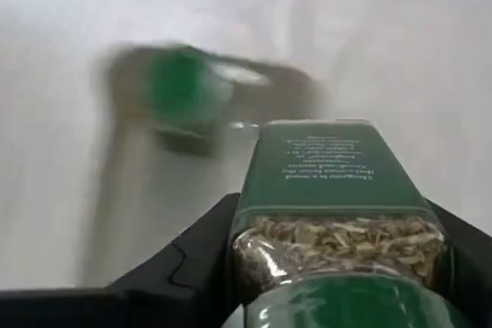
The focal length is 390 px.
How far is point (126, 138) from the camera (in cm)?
30.2
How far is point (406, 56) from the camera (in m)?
0.354
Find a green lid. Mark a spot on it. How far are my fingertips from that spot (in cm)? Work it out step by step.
Where the fingertips would meet: pixel (325, 216), depth ≈ 11.0 cm
Green lid: pixel (352, 317), depth ≈ 5.6 cm
Ahead = object depth - fingertip depth = 5.6 - 11.0 = -5.4 cm
Right of the fingertips ≈ -0.1 cm
Down from the fingertips ≈ 0.6 cm
Distance = √(ahead² + right² + down²) = √((-5.4)² + (-0.1)² + 0.6²) = 5.4 cm
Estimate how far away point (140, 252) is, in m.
0.286
